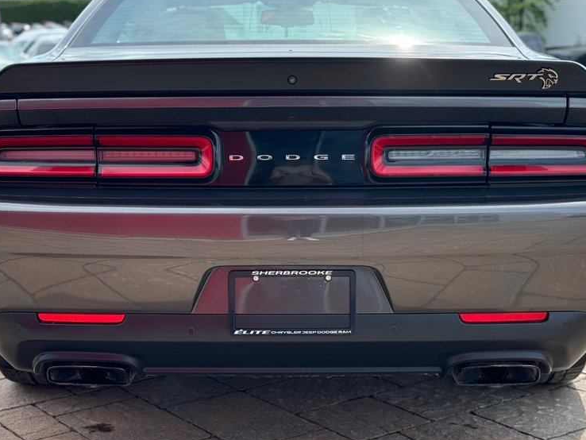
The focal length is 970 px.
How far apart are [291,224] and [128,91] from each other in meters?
0.60

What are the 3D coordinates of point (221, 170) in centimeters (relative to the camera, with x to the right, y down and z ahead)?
(-20, -14, 277)

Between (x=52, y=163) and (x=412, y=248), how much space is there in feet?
3.50

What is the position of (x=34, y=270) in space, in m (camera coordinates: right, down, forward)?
(-0.75, 0.15, 2.81)

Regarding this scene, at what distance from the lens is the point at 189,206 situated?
272 cm

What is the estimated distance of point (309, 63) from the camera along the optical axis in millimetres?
2743

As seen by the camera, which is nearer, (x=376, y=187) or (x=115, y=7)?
(x=376, y=187)

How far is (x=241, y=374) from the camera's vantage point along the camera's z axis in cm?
291

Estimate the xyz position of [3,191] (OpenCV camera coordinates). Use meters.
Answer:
(-0.85, -0.08, 2.85)

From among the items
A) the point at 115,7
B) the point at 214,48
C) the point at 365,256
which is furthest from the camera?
the point at 115,7

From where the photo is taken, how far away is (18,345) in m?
2.94

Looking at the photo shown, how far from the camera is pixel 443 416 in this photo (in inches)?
139

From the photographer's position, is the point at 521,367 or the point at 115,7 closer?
the point at 521,367

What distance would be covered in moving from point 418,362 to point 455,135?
2.21 feet

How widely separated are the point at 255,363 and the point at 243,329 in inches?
5.9

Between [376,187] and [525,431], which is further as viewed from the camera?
[525,431]

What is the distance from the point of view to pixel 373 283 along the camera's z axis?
2.75 metres

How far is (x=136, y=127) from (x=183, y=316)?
557mm

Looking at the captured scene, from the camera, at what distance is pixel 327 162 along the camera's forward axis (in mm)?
2761

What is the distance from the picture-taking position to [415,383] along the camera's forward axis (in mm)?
3882

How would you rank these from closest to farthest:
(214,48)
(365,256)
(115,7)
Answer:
(365,256) < (214,48) < (115,7)

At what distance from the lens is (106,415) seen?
3.55 meters

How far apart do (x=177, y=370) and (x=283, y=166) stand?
0.69 meters
